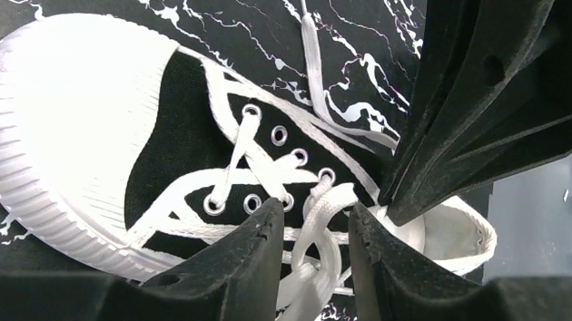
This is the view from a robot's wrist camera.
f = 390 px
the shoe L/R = left
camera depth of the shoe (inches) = 5
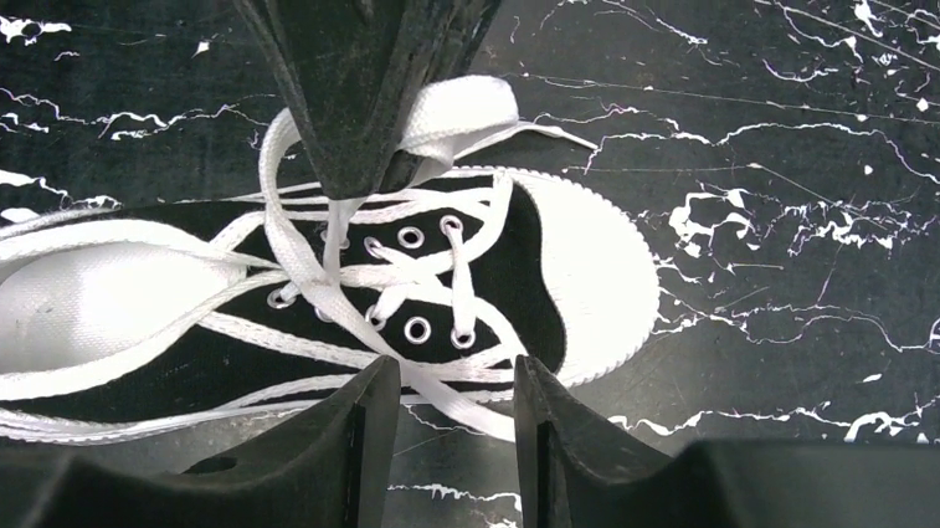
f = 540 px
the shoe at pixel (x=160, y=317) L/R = left
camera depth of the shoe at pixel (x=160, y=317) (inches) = 6
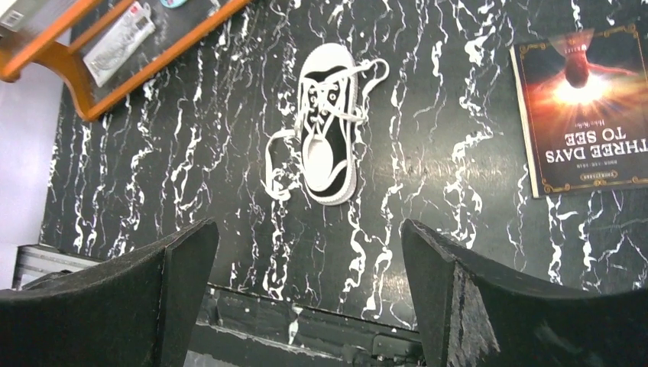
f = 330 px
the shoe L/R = right
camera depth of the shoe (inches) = 19
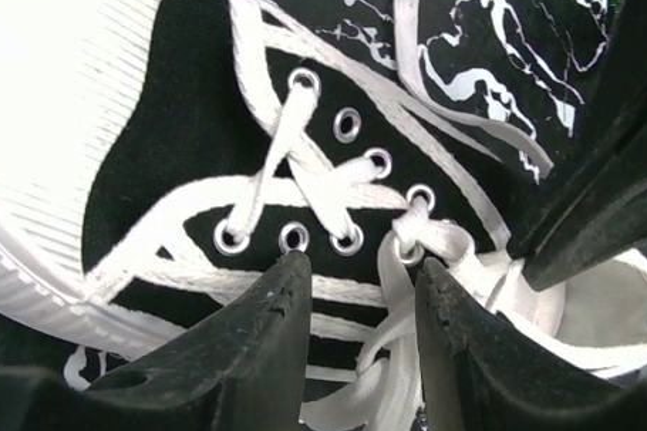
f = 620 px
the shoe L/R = left
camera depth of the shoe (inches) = 5
